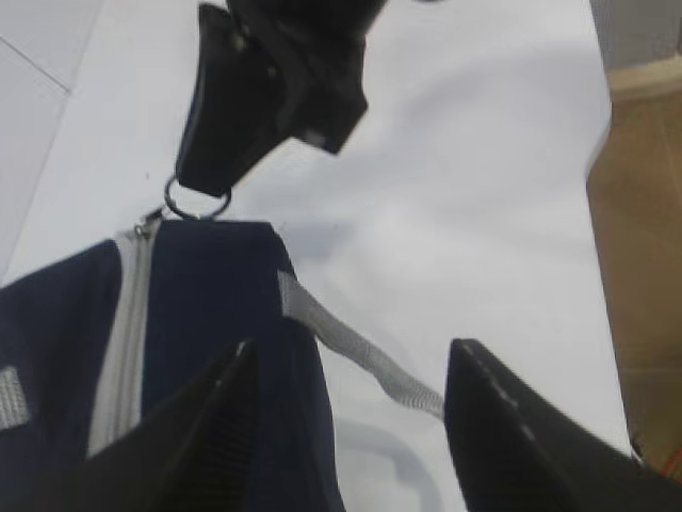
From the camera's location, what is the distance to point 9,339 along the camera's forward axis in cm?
18.7

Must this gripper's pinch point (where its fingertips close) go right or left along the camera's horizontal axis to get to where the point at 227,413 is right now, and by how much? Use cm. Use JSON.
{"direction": "left", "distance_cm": 2.3}

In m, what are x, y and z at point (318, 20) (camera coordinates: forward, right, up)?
(0.179, -0.008, 0.074)

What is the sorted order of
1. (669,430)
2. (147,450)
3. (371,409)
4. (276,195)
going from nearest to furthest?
1. (147,450)
2. (371,409)
3. (276,195)
4. (669,430)

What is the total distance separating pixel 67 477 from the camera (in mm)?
69

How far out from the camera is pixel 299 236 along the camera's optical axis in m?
0.422

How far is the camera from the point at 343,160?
44.0 cm

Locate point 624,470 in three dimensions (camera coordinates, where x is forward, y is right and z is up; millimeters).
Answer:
(69, 37, -30)

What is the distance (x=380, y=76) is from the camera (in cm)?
46.7

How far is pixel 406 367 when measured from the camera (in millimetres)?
335

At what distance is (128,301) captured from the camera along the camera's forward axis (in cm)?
19.6

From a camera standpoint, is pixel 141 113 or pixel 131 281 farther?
pixel 141 113

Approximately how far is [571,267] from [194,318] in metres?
0.232

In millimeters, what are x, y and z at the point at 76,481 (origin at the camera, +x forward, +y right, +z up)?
(67, -34, -31)

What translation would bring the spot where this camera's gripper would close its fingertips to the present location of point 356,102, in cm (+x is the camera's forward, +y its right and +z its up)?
(4.1, 0.2, 7.7)

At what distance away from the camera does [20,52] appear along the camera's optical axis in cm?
63.8

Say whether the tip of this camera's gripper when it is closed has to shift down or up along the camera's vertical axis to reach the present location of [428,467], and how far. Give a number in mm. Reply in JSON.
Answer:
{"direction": "down", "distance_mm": 96}

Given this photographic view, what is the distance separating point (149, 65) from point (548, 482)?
0.669 m

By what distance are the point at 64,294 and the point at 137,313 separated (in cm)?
3.2

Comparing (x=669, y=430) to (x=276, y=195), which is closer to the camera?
(x=276, y=195)

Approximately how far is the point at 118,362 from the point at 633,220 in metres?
1.090

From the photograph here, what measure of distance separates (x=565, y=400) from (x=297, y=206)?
24.6cm

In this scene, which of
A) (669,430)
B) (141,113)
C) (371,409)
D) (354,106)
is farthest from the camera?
(669,430)

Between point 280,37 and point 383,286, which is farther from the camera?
point 383,286

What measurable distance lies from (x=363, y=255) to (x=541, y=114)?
0.537ft

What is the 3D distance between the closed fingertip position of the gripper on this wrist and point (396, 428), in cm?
21.7

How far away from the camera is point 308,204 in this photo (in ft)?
1.421
